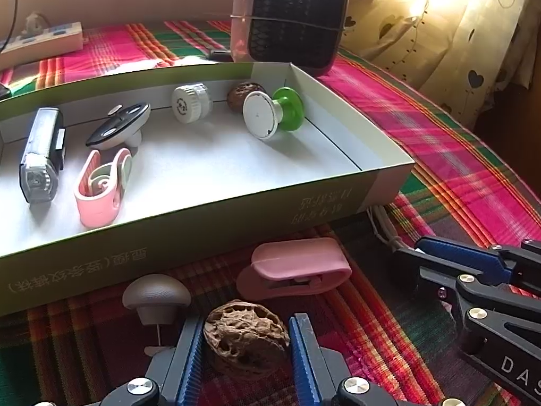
Question: Trimming the picture strip by strip from its bottom, does the wrinkled brown walnut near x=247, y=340 survive longer than the clip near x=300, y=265?
Answer: No

Question: Reading the image line by line, starting at the top like a page of text, which of the clip or the wrinkled brown walnut comes later?
Answer: The wrinkled brown walnut

